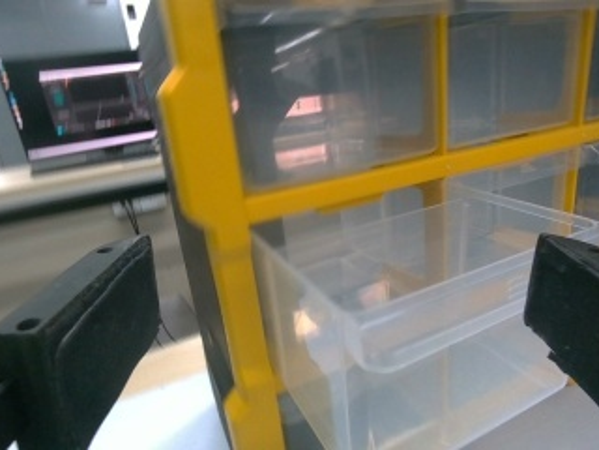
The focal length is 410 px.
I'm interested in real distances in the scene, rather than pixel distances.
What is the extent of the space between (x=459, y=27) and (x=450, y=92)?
0.033m

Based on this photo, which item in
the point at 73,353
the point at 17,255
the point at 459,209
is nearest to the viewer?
the point at 73,353

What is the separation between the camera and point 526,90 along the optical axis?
0.241 meters

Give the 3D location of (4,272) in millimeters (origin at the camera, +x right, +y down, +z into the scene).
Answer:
(-932, 151, 1274)

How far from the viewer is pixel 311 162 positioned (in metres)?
0.202

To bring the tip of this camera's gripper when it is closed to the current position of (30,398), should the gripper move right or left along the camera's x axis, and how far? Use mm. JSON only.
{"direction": "left", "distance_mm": 50}

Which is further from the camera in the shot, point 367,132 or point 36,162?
point 36,162

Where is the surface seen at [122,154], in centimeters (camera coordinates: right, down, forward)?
(-69.7, -27.7, 159.7)

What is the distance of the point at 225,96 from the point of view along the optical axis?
15.7 cm

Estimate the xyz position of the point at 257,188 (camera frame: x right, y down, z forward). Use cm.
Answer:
(-2.0, -1.7, 19.0)

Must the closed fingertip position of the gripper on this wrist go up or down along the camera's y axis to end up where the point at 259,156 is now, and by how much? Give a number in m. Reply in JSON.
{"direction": "up", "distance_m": 0.039}

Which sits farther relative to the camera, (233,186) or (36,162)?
(36,162)

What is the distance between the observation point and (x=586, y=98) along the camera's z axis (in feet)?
0.863

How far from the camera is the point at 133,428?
13.48 inches

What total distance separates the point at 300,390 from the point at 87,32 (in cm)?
210.2

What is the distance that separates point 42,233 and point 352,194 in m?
1.366

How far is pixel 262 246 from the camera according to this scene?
173mm

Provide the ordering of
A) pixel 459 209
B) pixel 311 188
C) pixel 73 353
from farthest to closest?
pixel 459 209 → pixel 311 188 → pixel 73 353

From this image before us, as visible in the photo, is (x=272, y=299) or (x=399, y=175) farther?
(x=399, y=175)

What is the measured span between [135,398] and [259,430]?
224mm

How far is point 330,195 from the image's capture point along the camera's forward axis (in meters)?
0.200

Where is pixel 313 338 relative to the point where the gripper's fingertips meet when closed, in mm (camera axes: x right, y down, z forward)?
(-4, 35, 39)

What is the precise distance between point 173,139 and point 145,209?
1.295m

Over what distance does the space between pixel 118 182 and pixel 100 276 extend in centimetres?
112.8

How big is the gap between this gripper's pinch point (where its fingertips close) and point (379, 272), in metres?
0.123

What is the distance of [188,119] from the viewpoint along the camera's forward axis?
0.153 metres

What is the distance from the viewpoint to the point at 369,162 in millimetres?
215
